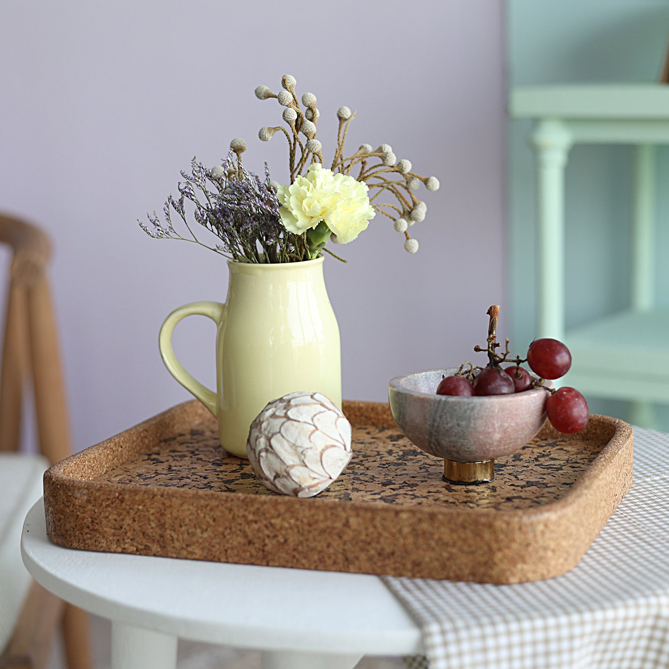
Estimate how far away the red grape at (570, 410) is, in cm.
121.9
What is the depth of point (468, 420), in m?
1.212
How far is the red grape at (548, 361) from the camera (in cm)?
124.6
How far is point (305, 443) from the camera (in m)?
1.217
